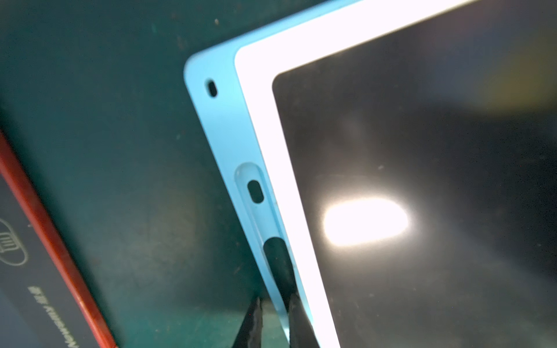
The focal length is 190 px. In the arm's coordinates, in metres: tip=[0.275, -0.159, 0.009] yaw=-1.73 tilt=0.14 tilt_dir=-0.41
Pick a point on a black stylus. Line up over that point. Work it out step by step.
Black stylus: at (275, 253)
Where the gripper would land: (275, 295)
Gap right in the picture ~ -0.001 m
Gap up in the picture ~ 0.025 m
Picture right, in the arm's axes = (cos(yaw), sin(yaw)) = (cos(-1.73), sin(-1.73)) = (-0.159, -0.987)
Picture up, in the arm's axes = (-sin(yaw), cos(yaw)) = (0.987, -0.159)
Move = gap right * picture right + gap up * picture up = -0.001 * (-0.159, -0.987) + 0.025 * (0.987, -0.159) = (0.025, -0.003) m
New position = tip + move = (0.275, -0.159) + (0.025, -0.003) = (0.300, -0.162) m
Length of the move = sqrt(0.025**2 + (-0.003)**2) = 0.025 m
Already lined up (within 0.02 m)? 0.025 >= 0.02, so no
